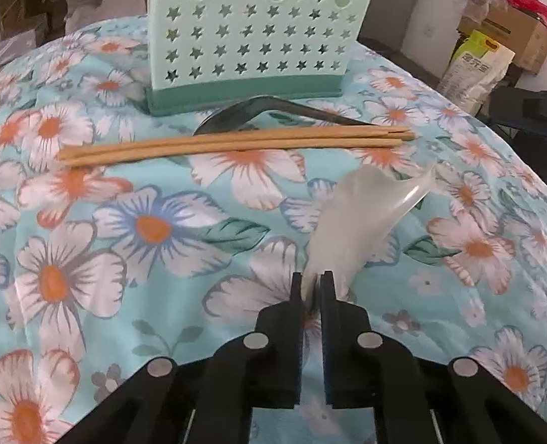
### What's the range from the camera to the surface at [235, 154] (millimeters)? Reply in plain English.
Relative to the camera, the surface at [235, 154] sits at a depth of 181 mm.

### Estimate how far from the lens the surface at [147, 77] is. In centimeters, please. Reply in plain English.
The distance from the camera to the surface at [147, 77] is 24.6 cm.

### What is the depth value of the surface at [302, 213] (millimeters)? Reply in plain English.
Along the camera's viewing axis, the surface at [302, 213] is 163 mm out.

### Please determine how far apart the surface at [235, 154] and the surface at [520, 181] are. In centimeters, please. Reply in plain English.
The distance of the surface at [235, 154] from the surface at [520, 181] is about 26.2 cm.

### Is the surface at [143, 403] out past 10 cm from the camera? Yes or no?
no

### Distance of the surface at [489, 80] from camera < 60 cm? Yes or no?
no

